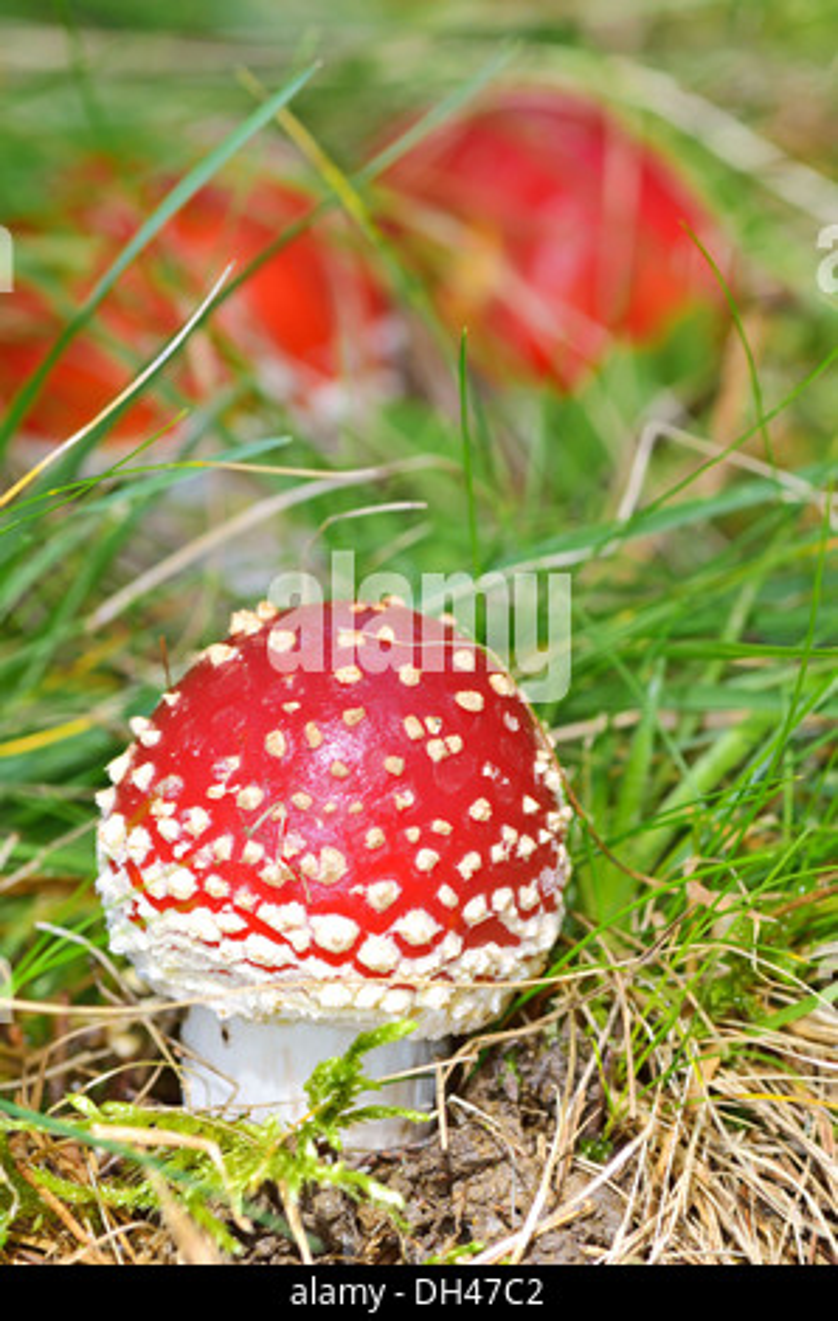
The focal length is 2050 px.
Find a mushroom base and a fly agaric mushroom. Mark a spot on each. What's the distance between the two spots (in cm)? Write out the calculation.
Mushroom base: at (288, 1066), depth ≈ 28.7 cm
Fly agaric mushroom: at (330, 844), depth ≈ 26.7 cm
Offset across the image ≈ 3.4 cm
Depth offset = 28.7 - 26.7 = 2.0 cm
Distance = sqrt(offset across the image^2 + depth offset^2) = sqrt(3.4^2 + 2.0^2) = 3.9 cm
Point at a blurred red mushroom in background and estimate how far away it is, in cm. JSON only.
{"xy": [549, 234], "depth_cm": 47.0}
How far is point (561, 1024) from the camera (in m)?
0.299
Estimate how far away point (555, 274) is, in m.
0.467
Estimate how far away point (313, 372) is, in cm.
45.2
